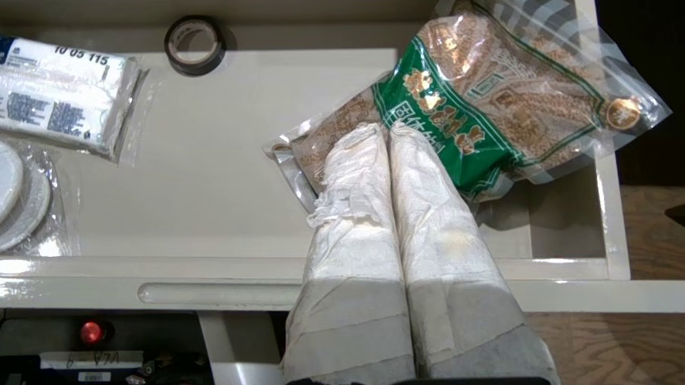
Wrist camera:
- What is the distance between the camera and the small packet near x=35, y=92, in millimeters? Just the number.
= 491
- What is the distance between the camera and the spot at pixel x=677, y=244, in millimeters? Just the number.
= 853
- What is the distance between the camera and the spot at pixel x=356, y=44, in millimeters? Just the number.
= 528
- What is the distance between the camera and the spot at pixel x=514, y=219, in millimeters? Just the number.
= 486
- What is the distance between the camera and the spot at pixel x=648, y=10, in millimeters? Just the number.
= 934
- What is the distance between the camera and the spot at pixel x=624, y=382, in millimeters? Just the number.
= 829
